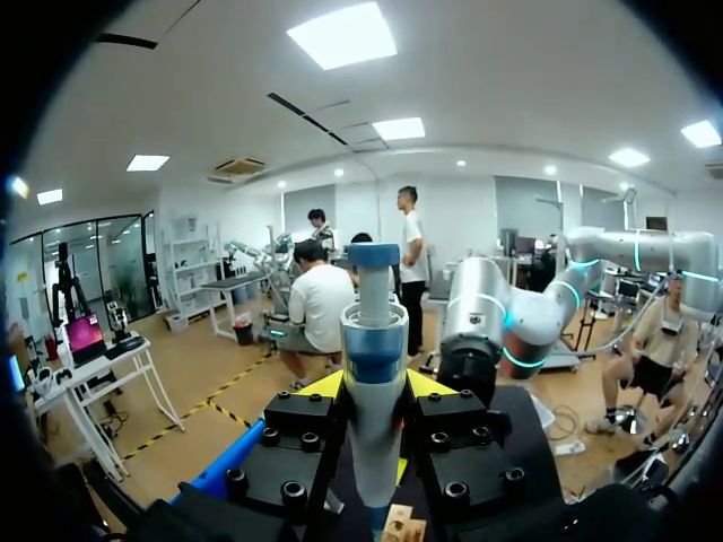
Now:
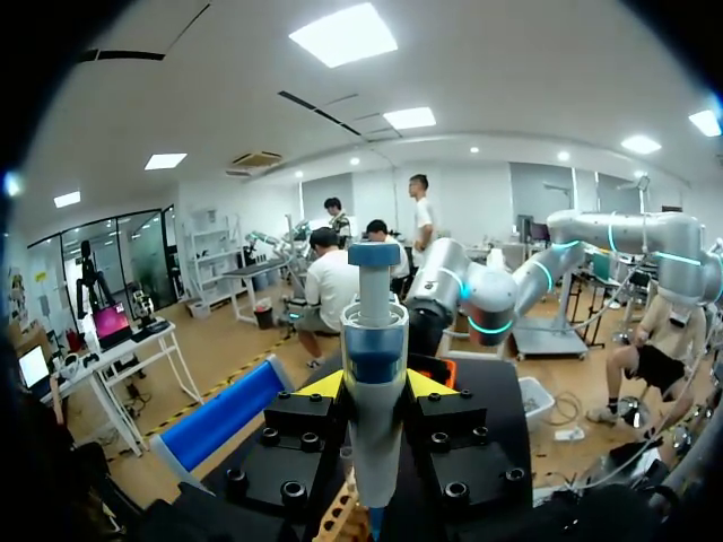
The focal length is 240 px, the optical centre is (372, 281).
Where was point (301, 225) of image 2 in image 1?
[282, 237]
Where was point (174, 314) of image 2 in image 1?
[151, 327]
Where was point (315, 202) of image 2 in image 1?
[296, 214]
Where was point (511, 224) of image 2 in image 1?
[495, 238]
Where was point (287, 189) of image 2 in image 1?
[269, 199]
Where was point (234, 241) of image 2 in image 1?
[213, 251]
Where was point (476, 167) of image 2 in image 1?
[461, 181]
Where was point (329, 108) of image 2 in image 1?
[318, 115]
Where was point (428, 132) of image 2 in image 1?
[416, 144]
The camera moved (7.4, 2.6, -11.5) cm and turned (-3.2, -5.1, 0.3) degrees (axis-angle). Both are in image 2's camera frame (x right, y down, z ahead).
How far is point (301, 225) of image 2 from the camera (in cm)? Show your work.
In image 1: (282, 237)
Lens distortion: small
Corrected for the turn = (282, 237) rotated by (3.2, 5.1, -0.3) degrees = (304, 225)
Shift in x = 304 − 301 = 3 px, too small to triangulate
Depth by eye ≈ 369.8 cm
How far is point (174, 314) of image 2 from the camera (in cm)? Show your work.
In image 1: (151, 327)
Lens distortion: too large to triangulate
Depth by eye ≈ 356.6 cm
